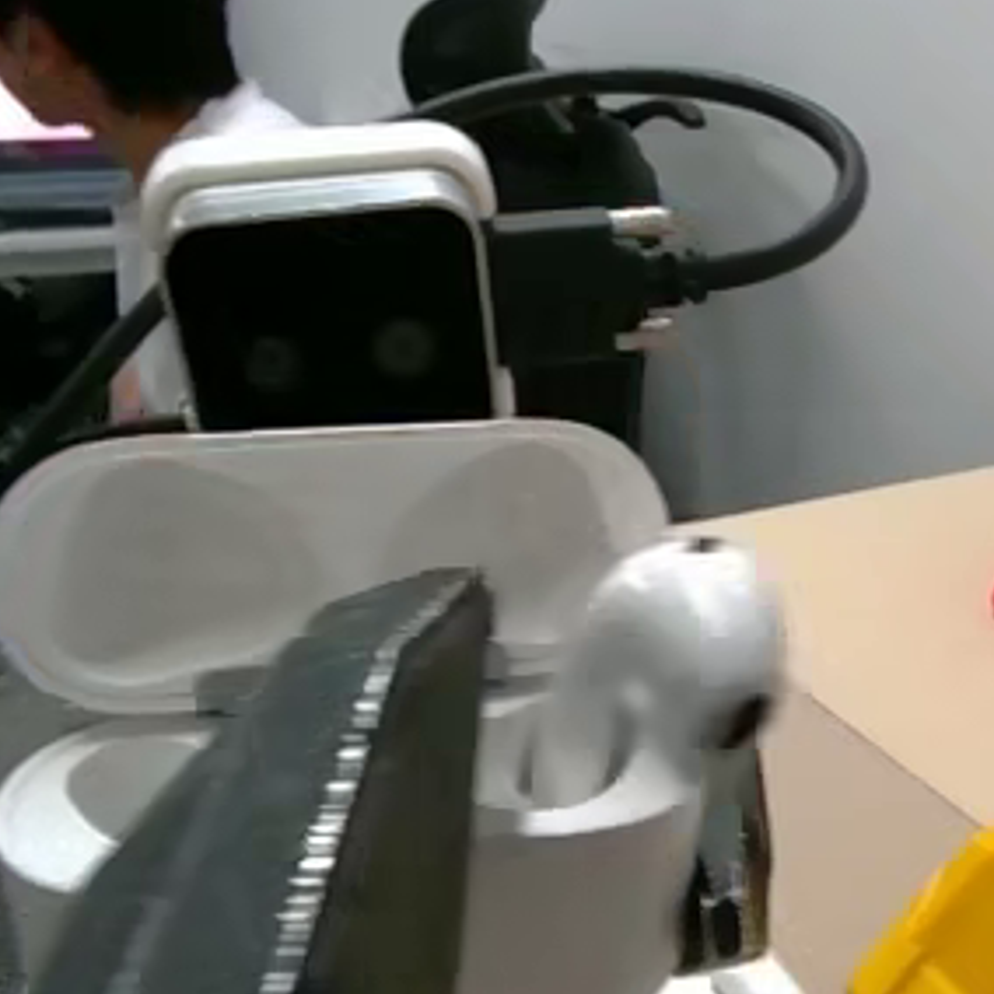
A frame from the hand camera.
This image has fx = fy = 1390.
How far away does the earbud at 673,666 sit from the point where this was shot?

The depth is 4 in.

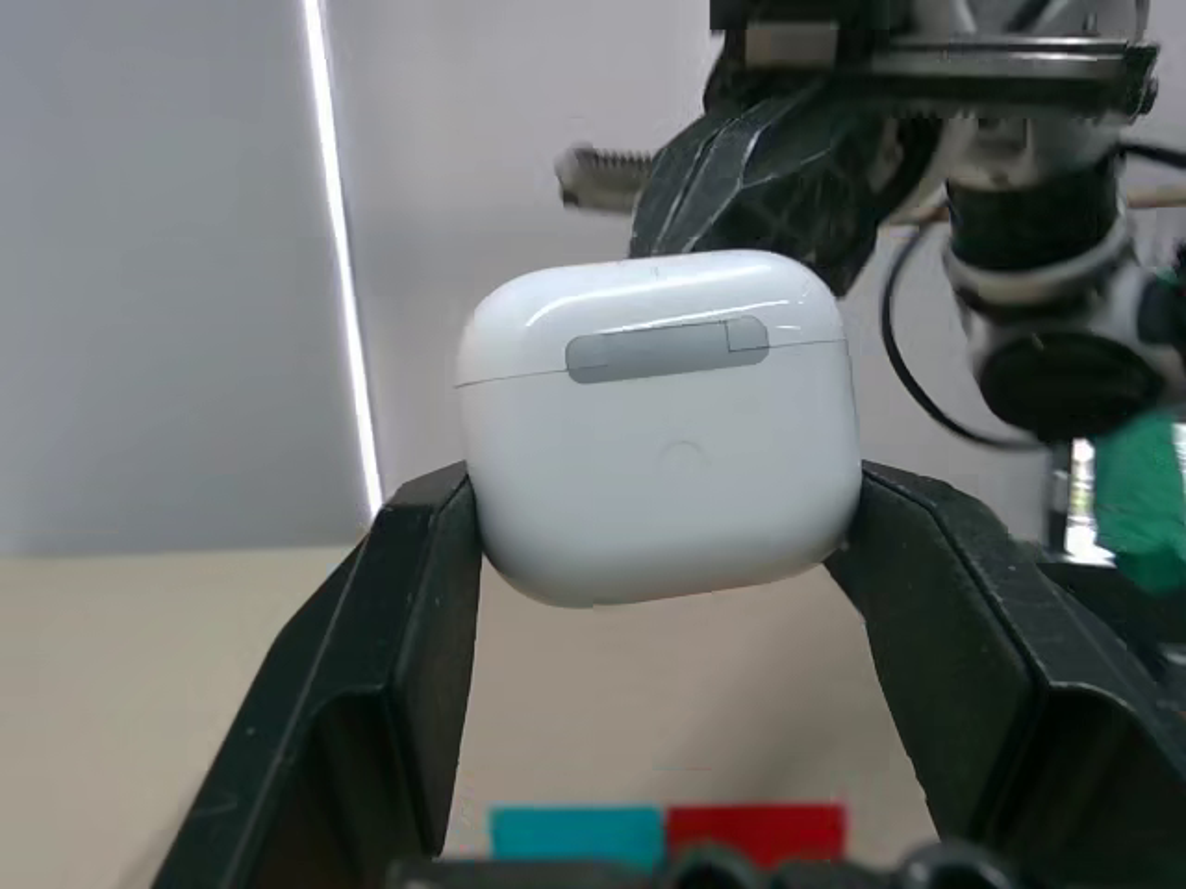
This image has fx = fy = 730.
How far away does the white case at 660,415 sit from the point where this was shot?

The depth is 3 in.

